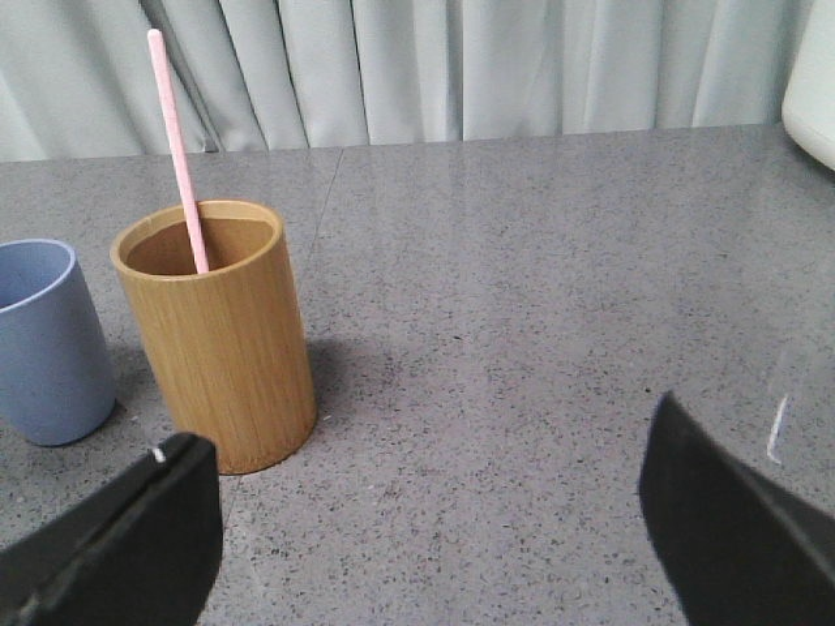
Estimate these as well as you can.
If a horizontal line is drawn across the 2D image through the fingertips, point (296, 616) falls below it.
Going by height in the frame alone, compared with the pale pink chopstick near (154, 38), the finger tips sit lower.
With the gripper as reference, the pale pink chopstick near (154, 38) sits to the left.
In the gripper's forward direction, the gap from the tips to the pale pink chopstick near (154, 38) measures 0.25 metres.
